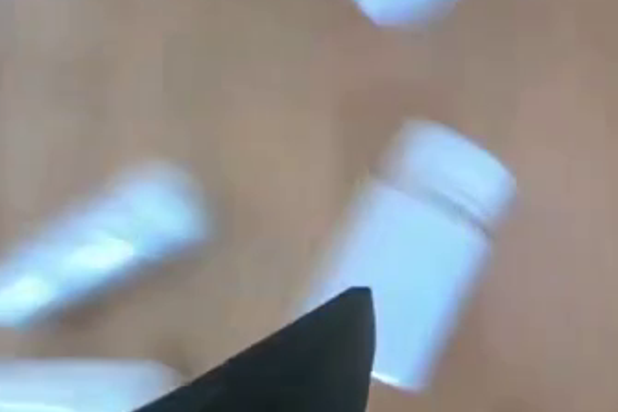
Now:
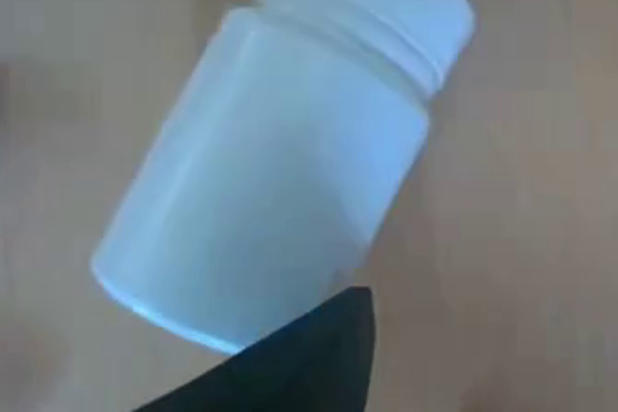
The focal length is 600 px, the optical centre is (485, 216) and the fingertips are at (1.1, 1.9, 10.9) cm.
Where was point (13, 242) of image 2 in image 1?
[229, 312]
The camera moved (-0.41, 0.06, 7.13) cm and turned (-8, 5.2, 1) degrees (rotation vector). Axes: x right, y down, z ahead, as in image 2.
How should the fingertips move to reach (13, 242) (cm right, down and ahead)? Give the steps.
Match in image 1: (229, 312)
Lens distortion: small
Without the rotation = (229, 312) rotated by (8, -5.2, -1) degrees = (167, 235)
Disparity in x = 167 - 13 = 154 px
Pixels from centre = 167 - 485 = -318 px
Depth = (focal length * move right - pixels from centre * move ahead) / disparity = (600 * (-0.41) - (-318) * 7.13) / 154 = (-246 - (-2267.34)) / 154 = 2021.34 / 154 = 13.1 cm
Right of the camera = (x - centre x) * depth / focal length = (13 - 485) * 13.1 / 600 = -10.3 cm
Down from the camera = (y - centre y) * depth / focal length = (242 - 216) * 13.1 / 600 = 0.6 cm
From the fingertips = (right, down, depth) - fingertips = (-10.3, 0.6, 13.1) - (1.1, 1.9, 10.9) = (-11.4, -1.3, 2.2) cm
Would closing now pinch that exact spot? no
